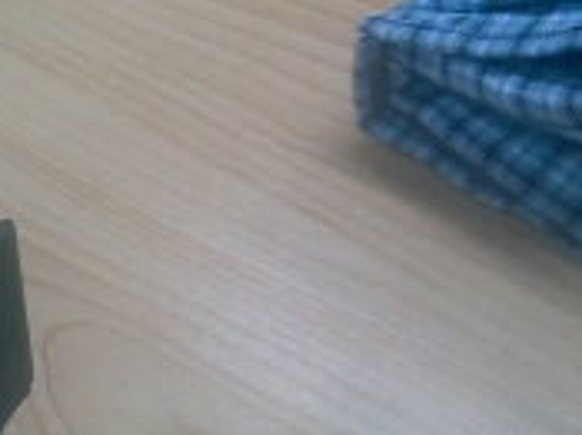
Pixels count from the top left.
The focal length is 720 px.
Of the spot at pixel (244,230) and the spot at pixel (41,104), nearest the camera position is the spot at pixel (244,230).
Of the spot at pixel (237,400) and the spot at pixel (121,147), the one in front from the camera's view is the spot at pixel (237,400).
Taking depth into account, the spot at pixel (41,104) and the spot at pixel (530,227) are 5.7 in apart.
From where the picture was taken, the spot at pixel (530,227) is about 6.0 in away.
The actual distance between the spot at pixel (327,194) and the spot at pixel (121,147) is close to 2.4 in.
